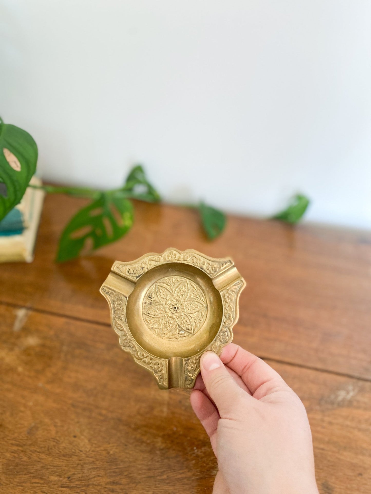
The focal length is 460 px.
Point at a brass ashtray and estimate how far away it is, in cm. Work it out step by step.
Pixel: (173, 311)
Edges: (131, 354), (221, 259)
Size in the image = √((221 − 131)² + (354 − 259)²) = 131 px
Physical size ≈ 11.2 cm
Depth = focal length × physical size / size in the image = 460 × 11.2 / 131 = 39.3 cm
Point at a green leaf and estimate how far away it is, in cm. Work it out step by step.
Pixel: (96, 225)
Edges: (56, 259), (128, 200)
Size in the image = √((128 − 56)² + (259 − 200)²) = 93 px
Physical size ≈ 10.0 cm
Depth = focal length × physical size / size in the image = 460 × 10.0 / 93 = 49.5 cm
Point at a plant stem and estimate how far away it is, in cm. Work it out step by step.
Pixel: (69, 191)
Edges: (29, 186), (99, 194)
Size in the image = √((99 − 29)² + (194 − 186)²) = 70 px
Physical size ≈ 8.3 cm
Depth = focal length × physical size / size in the image = 460 × 8.3 / 70 = 54.5 cm
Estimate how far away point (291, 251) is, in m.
0.561
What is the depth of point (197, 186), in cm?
58.2
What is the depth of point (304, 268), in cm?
54.8
